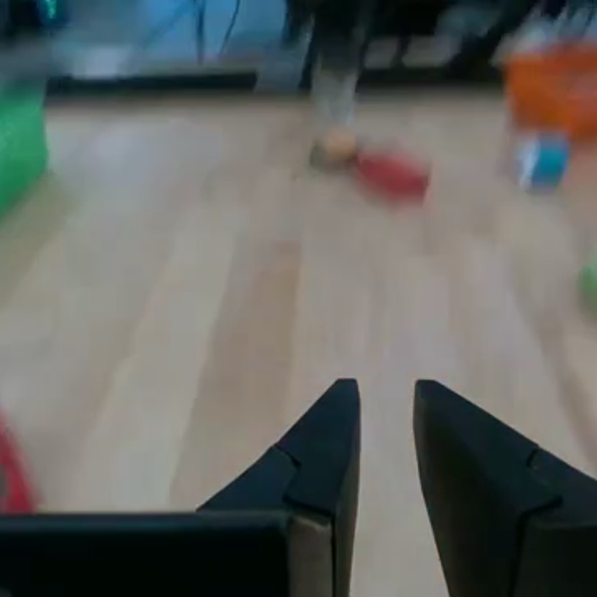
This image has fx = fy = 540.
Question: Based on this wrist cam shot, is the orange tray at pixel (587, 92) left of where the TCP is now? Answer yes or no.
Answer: no

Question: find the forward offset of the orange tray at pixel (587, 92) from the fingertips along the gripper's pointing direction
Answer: 15.1 in

